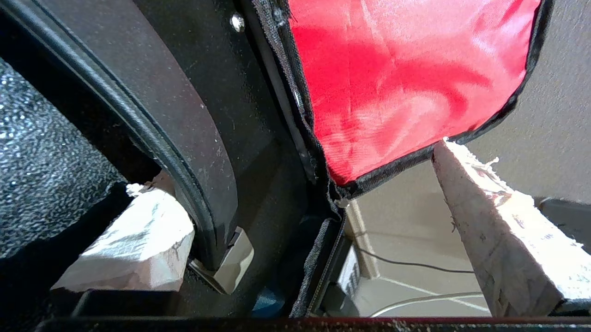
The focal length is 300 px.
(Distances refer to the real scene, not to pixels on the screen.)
* **straight-line distance point 552,81 to point 501,154:** 9.9 centimetres.
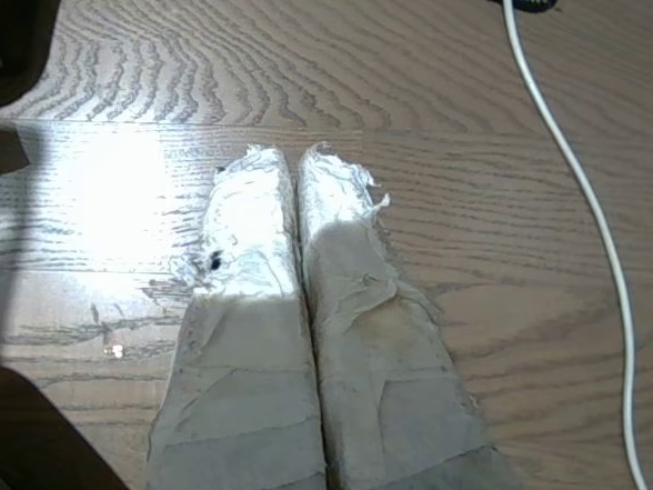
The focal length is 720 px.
* **straight-line distance point 72,352 to point 321,5:** 38.0 centimetres.
